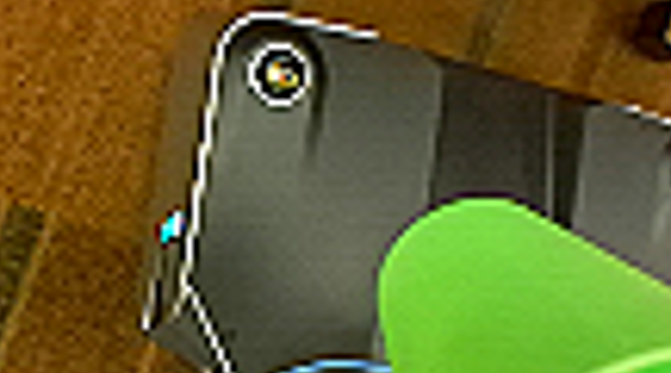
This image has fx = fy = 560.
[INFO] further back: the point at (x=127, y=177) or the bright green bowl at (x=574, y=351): the point at (x=127, y=177)
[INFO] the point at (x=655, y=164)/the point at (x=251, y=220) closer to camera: the point at (x=251, y=220)
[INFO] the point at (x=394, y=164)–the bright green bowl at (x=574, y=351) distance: 44.0 cm
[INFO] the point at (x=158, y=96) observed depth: 71.2 cm
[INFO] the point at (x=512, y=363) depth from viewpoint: 10.5 cm
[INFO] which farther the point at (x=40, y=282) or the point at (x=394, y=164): the point at (x=40, y=282)
